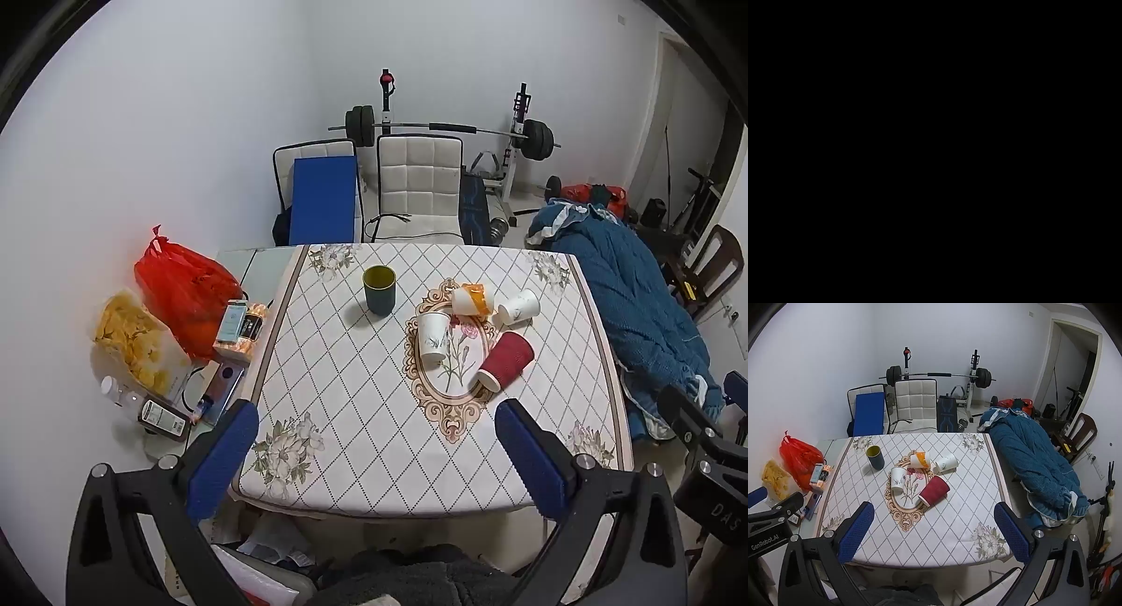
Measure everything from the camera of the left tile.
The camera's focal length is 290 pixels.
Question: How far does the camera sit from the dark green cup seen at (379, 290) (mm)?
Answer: 580 mm

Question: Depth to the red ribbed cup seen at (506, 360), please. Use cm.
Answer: 50.3 cm

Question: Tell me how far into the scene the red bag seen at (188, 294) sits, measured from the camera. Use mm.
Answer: 551 mm

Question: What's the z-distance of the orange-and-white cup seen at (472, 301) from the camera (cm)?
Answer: 59.8 cm

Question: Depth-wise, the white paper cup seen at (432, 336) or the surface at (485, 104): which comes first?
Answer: the white paper cup seen at (432, 336)

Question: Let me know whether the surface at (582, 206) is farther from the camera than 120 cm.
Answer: yes

